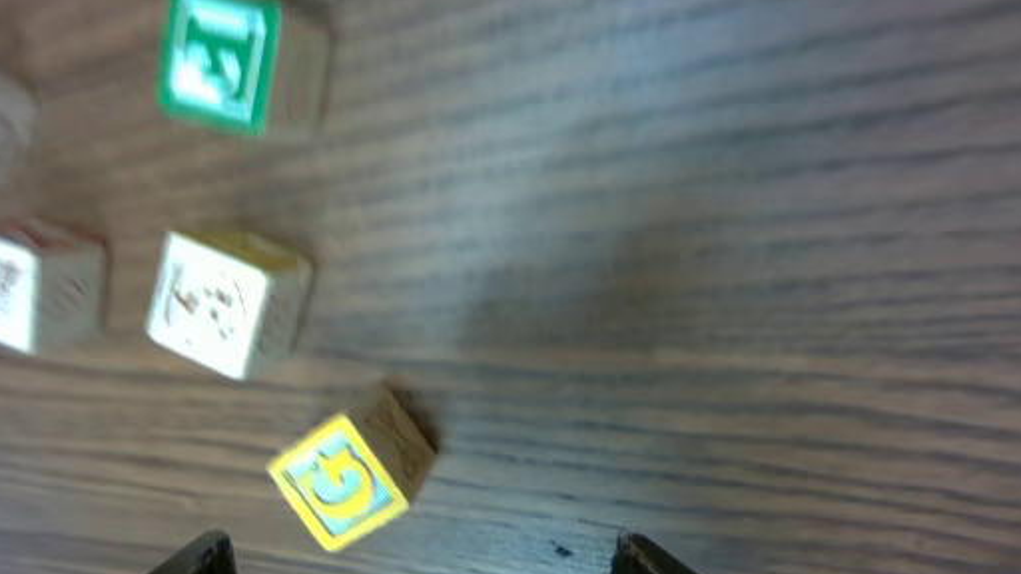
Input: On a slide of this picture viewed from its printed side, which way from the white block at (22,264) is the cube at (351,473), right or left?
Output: Right
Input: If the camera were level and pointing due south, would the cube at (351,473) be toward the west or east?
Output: East
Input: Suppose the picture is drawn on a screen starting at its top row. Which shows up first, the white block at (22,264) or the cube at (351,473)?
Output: The white block
